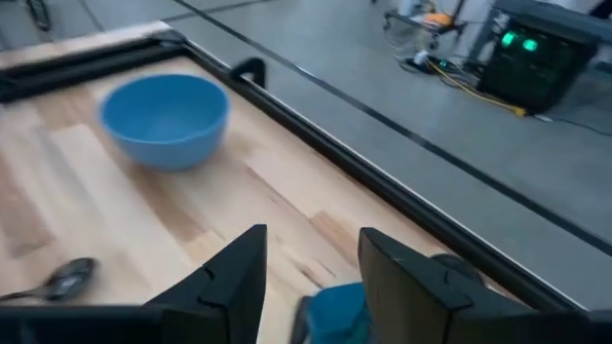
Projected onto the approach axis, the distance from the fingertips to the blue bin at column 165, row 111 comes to 37.1 centimetres.
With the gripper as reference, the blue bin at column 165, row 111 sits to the left.
